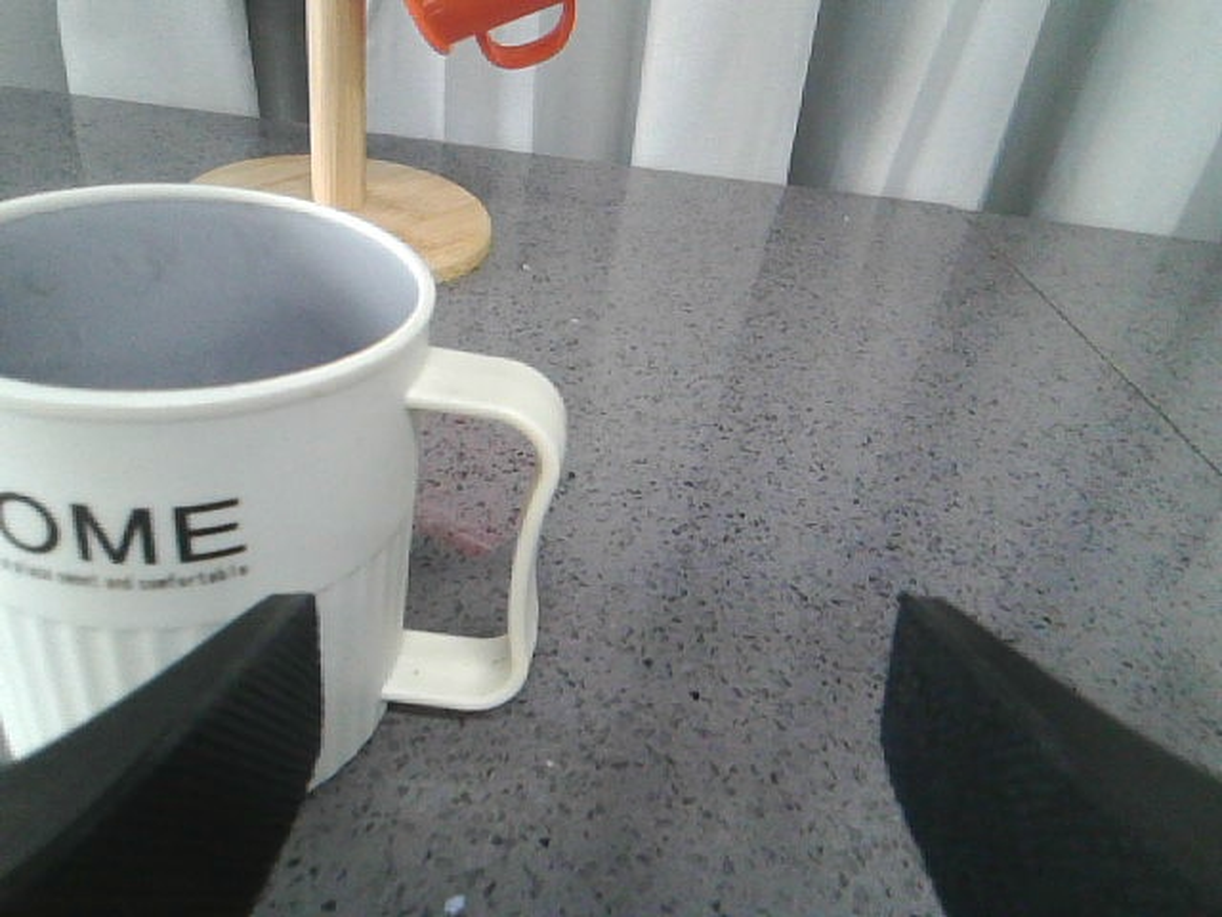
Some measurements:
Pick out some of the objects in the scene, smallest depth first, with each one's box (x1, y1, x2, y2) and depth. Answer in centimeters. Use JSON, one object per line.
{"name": "white mug", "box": [0, 185, 565, 783], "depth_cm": 12.6}
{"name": "wooden mug stand", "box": [197, 0, 491, 281], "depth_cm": 41.7}

